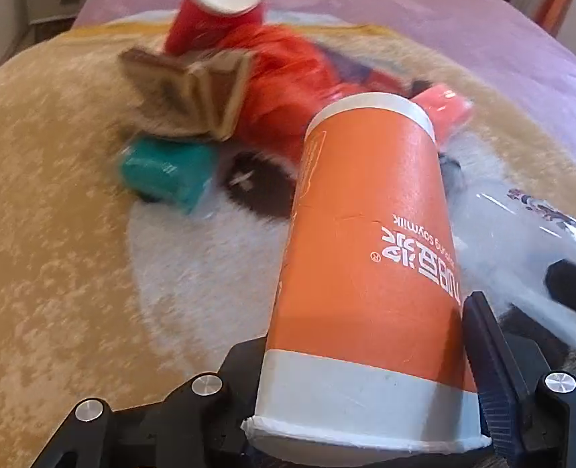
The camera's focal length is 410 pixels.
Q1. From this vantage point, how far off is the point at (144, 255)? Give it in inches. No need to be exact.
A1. 8 in

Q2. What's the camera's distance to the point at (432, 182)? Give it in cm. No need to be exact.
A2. 12 cm

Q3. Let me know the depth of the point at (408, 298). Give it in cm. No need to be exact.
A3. 9 cm

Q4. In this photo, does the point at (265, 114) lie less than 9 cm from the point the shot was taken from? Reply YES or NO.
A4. NO

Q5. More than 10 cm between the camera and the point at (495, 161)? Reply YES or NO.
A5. YES

